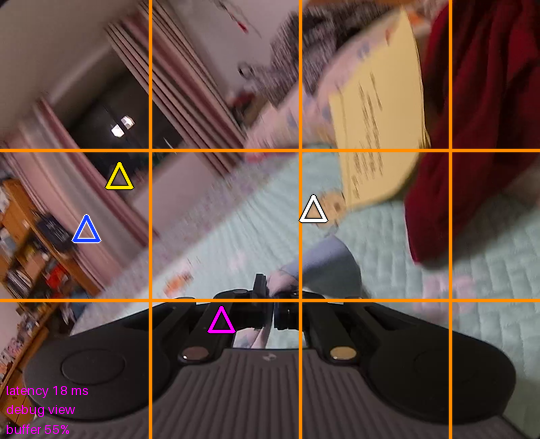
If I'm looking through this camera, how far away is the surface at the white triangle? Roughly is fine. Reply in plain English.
The camera is separated from the surface at the white triangle by 48cm.

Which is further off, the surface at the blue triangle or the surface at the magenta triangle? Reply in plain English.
Of the surface at the blue triangle and the surface at the magenta triangle, the one with the larger depth is the surface at the blue triangle.

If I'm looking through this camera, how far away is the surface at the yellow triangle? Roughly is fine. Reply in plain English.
The z-distance from the camera to the surface at the yellow triangle is 236cm.

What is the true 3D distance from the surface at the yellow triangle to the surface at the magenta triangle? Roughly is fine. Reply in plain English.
Taking depth into account, the surface at the yellow triangle and the surface at the magenta triangle are 284cm apart.

